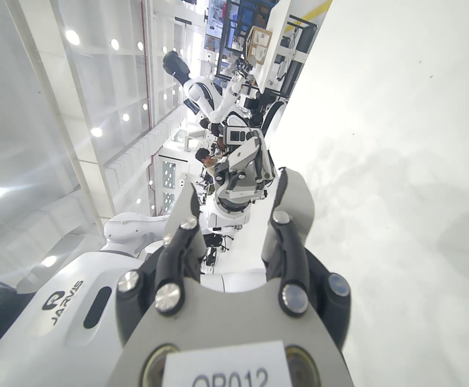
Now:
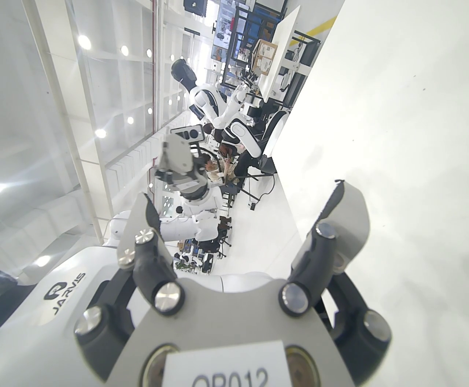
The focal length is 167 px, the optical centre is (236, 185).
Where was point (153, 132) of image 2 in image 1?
[149, 128]
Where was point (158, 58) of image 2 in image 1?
[149, 51]
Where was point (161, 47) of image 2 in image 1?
[153, 39]
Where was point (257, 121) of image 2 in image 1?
[255, 112]
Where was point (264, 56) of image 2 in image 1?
[258, 44]
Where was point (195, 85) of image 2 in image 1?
[188, 79]
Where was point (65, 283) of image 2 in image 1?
[63, 292]
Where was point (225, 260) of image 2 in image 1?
[228, 252]
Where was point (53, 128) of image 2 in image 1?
[48, 129]
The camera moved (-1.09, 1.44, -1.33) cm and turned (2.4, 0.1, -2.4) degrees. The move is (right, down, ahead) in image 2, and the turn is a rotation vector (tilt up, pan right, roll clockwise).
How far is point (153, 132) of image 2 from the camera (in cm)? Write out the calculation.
In image 1: (149, 128)
Lens distortion: small
Without the rotation = (149, 128) rotated by (-2.4, -0.1, 2.4) degrees = (152, 132)
Disparity in x = 152 − 153 = -1 px, too small to triangulate
Depth ≈ 573.7 cm
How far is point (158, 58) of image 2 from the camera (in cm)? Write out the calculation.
In image 1: (149, 51)
Lens distortion: small
Without the rotation = (149, 51) rotated by (-2.4, -0.1, 2.4) degrees = (157, 59)
Disparity in x = 157 − 158 = -1 px, too small to triangulate
Depth ≈ 477.7 cm
